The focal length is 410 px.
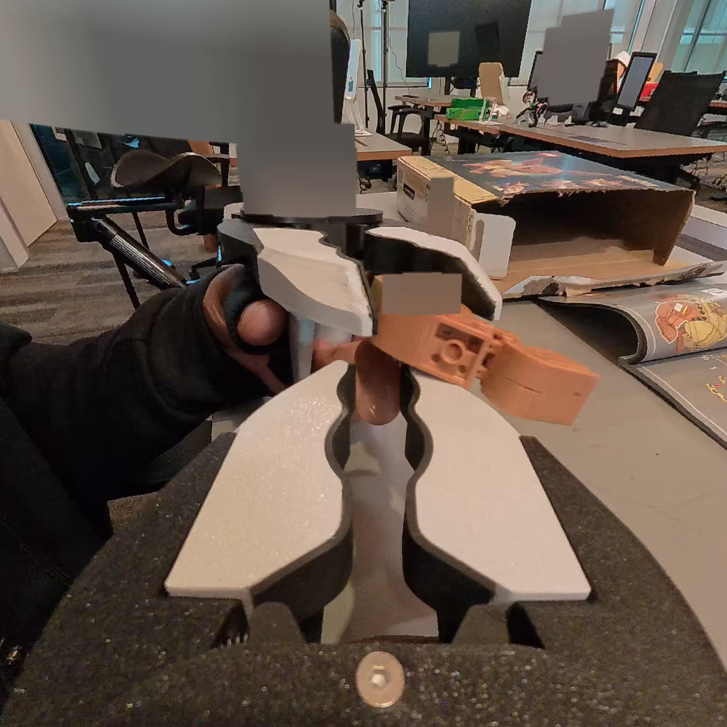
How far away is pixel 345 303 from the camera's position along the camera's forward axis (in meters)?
0.116

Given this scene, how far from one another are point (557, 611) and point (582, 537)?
0.016 m

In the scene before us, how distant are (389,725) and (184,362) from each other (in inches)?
9.68

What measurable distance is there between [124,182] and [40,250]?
3.490 m

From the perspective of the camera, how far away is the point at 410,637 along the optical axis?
0.158 m

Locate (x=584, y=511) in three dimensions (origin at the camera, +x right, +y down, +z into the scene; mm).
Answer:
(41, 28, 73)

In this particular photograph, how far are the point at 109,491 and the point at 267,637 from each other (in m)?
0.328

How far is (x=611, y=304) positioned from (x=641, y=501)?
0.168 metres

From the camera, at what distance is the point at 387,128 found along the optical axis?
15.700ft

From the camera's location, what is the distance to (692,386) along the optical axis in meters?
0.279

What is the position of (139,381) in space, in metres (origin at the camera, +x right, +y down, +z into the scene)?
(-0.138, 0.013, 0.261)

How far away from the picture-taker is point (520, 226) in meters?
0.593

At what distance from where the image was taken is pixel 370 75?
4.205 m

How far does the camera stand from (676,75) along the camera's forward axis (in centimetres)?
269.6

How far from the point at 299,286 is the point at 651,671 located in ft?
0.379

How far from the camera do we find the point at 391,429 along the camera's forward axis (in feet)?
0.854

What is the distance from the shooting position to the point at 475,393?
27.9cm

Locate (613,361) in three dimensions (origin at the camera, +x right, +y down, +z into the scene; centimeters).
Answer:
(19.7, 0.0, 31.6)
